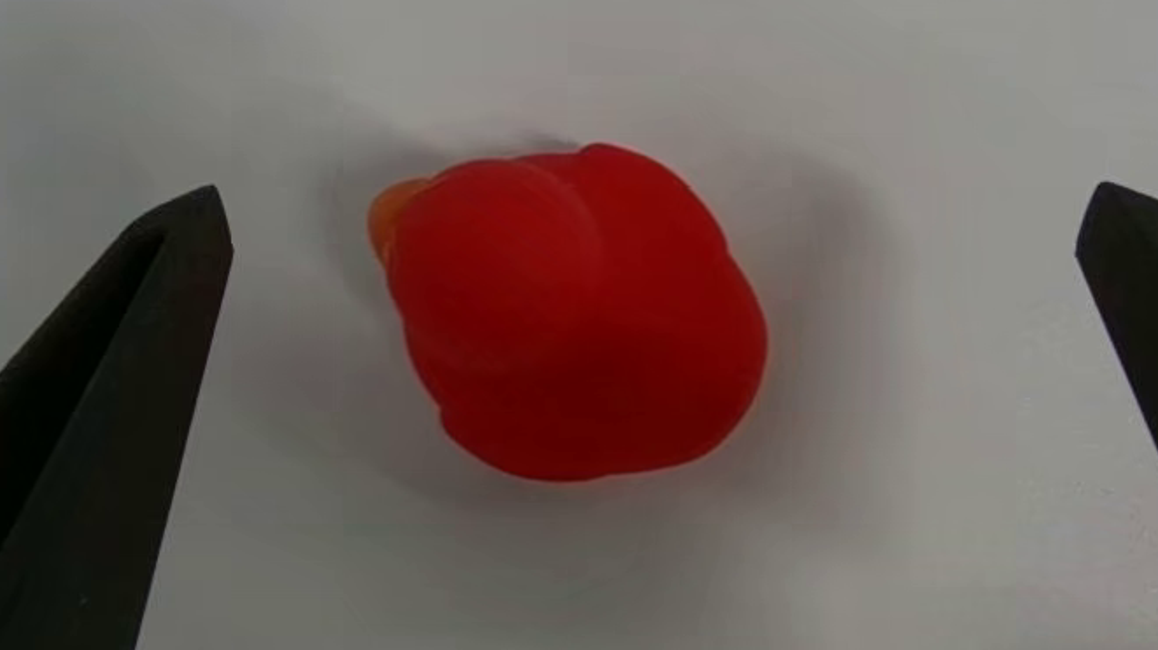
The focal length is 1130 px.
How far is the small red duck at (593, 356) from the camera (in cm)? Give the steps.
Physical size: about 4.4 cm
Opposite edges: (525, 155), (633, 474)
Apparent size = sqrt((633 - 525)^2 + (474 - 155)^2) = 337 px
Depth = focal length * physical size / apparent size = 1130 * 4.4 / 337 = 14.8 cm
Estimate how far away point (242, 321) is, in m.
0.181
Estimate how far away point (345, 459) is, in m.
0.175
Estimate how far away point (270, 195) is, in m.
0.183
